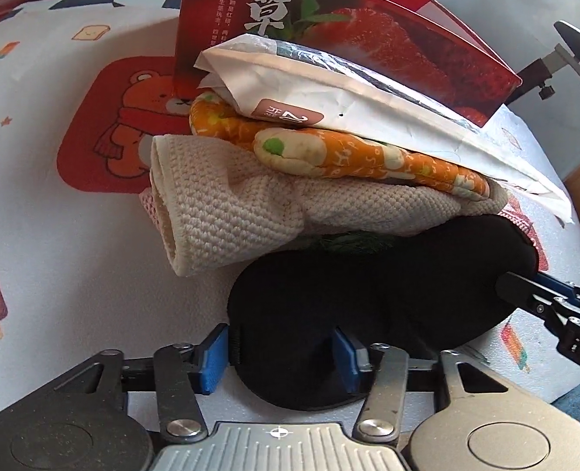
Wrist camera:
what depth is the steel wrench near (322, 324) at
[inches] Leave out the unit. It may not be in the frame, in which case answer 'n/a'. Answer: n/a
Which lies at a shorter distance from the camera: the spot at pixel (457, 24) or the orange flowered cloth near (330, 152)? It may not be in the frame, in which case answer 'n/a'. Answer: orange flowered cloth near (330, 152)
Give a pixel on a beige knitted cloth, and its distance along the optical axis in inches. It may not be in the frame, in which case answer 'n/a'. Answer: (234, 221), 5.3 in
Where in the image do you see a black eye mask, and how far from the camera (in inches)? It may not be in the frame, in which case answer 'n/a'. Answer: (374, 304), 7.4 in
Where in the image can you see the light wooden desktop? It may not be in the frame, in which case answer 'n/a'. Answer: n/a
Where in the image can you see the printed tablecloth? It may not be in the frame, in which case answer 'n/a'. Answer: (24, 204)
